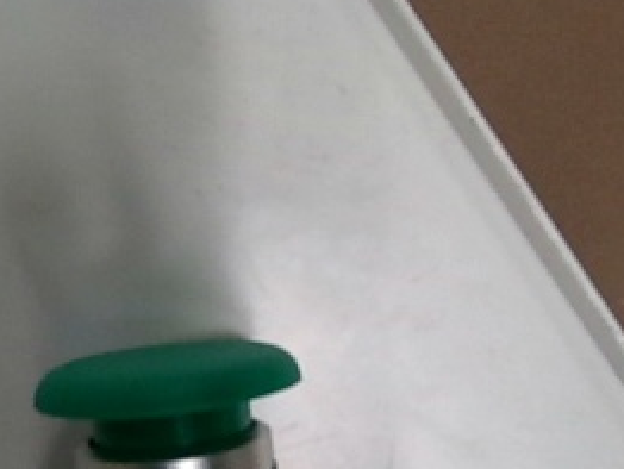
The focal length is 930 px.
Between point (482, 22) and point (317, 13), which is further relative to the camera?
point (482, 22)

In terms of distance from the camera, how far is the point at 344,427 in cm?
15.4

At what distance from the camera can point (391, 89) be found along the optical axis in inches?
6.23

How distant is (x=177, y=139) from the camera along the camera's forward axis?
0.497ft

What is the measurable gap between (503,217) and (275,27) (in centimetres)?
5.0

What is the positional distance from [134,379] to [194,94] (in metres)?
0.052

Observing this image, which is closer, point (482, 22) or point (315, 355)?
point (315, 355)

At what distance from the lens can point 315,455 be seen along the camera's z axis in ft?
0.503

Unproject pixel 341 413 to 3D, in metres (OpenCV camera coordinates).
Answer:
(0.005, 0.030, 0.155)

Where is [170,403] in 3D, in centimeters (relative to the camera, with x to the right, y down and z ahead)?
(-1.9, 2.3, 12.1)

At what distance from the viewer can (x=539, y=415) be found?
0.527 feet

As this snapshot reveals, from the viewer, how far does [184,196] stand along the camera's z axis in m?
0.151

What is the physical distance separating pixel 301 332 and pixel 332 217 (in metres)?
0.020

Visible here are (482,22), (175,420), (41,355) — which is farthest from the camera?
(482,22)

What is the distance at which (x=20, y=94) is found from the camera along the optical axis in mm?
147

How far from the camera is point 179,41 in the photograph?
15.2 centimetres

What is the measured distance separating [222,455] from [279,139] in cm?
5.6

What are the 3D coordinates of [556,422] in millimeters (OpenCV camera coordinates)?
(42, 33, 161)

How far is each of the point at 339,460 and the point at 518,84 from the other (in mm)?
116

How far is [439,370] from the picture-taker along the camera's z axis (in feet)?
0.518

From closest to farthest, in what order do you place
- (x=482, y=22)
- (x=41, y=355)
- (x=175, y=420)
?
(x=175, y=420) → (x=41, y=355) → (x=482, y=22)

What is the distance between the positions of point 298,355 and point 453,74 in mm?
102
